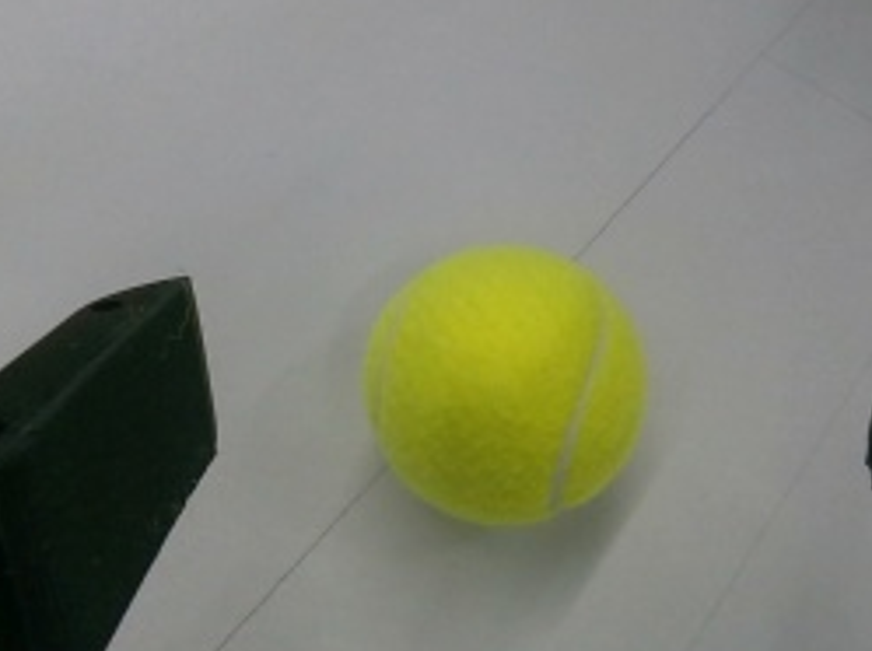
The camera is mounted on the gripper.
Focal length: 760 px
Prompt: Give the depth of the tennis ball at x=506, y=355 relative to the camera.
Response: It's 0.154 meters away.

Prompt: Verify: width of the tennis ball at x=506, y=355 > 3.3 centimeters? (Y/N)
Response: Y

